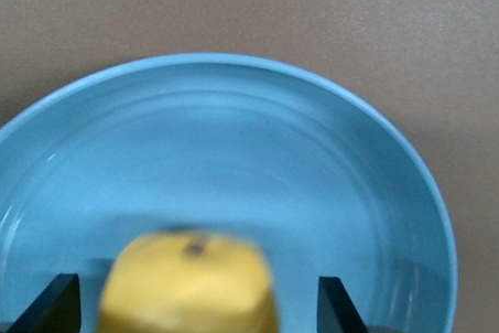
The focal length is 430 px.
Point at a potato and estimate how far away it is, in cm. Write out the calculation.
Pixel: (185, 313)
Edges: (98, 313), (277, 313)
Size in pixels = 277 - 98 = 179 px
True size ~ 6.3 cm
Distance = focal length * true size / size in pixels = 430 * 6.3 / 179 = 15.1 cm
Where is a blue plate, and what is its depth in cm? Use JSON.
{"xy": [206, 131], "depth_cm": 15.5}
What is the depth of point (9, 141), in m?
0.138
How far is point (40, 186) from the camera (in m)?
0.148
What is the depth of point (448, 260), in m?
0.163
